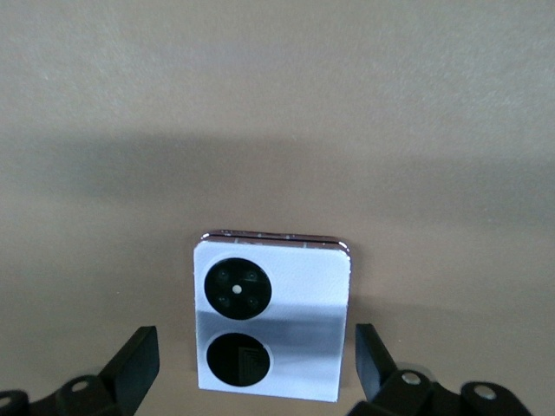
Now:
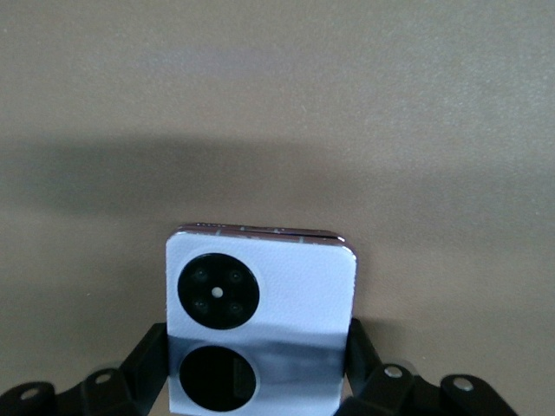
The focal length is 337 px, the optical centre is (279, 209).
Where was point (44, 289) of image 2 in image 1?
[81, 289]
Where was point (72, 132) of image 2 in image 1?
[102, 159]
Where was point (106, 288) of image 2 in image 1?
[133, 287]
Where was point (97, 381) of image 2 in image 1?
on the gripper
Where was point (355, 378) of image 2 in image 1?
on the gripper
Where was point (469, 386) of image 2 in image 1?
on the gripper
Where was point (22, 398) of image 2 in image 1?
on the gripper
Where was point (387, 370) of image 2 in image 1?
on the gripper
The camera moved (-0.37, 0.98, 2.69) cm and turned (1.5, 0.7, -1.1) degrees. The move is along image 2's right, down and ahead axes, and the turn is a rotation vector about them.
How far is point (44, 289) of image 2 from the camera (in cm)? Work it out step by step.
In image 1: (81, 289)
Lens distortion: small
Corrected for the turn = (81, 289) rotated by (-1.5, -0.7, 1.1) degrees = (73, 295)
Parallax in x = 73 - 44 = 29 px
Pixels from centre = 73 - 279 = -206 px
Depth = (focal length * move right - pixels from centre * move ahead) / parallax = (337 * (-0.37) - (-206) * 2.69) / 29 = (-124.69 - (-554.14)) / 29 = 429.45 / 29 = 14.8 cm
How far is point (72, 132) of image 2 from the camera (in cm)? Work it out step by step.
In image 1: (102, 159)
Lens distortion: small
Corrected for the turn = (102, 159) rotated by (-1.5, -0.7, 1.1) degrees = (98, 164)
Parallax in y = 164 - 132 = 32 px
Pixels from centre = 164 - 209 = -45 px
Depth = (focal length * move down - pixels from centre * move ahead) / parallax = (337 * 0.98 - (-45) * 2.69) / 32 = (330.26 - (-121.05)) / 32 = 451.31 / 32 = 14.1 cm
